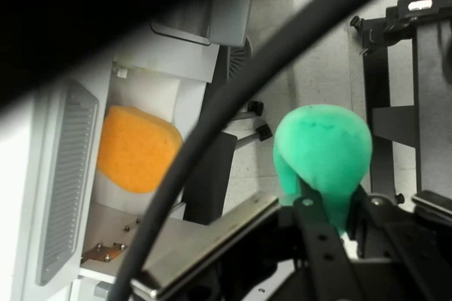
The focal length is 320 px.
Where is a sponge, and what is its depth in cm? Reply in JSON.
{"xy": [141, 142], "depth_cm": 46.8}
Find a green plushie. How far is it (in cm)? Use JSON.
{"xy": [322, 142], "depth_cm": 14.3}
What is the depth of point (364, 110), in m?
1.077
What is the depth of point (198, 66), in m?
0.510
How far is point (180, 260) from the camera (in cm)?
9.7
